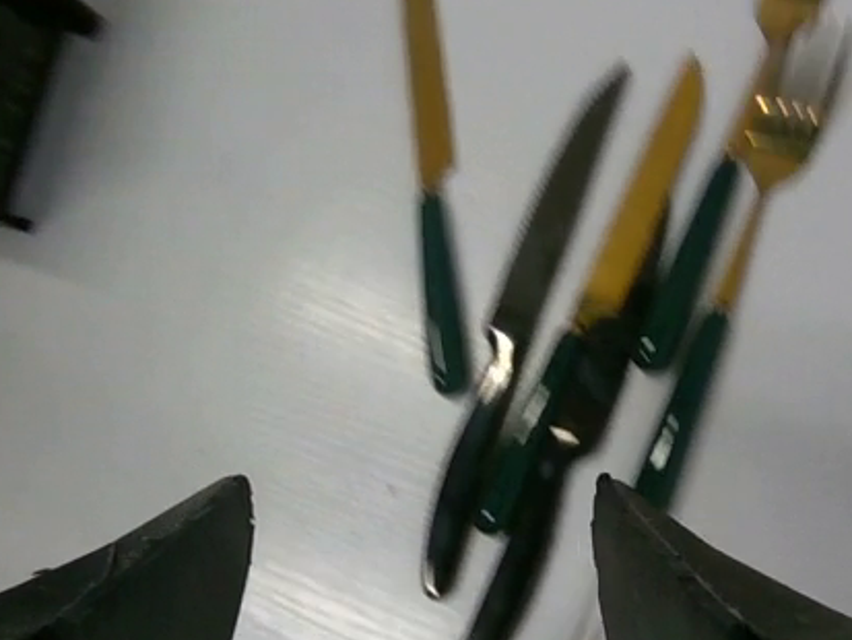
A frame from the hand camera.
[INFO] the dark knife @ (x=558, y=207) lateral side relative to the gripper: right
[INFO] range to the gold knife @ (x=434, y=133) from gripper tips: 223 mm
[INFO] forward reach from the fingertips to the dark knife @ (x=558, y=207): 177 mm
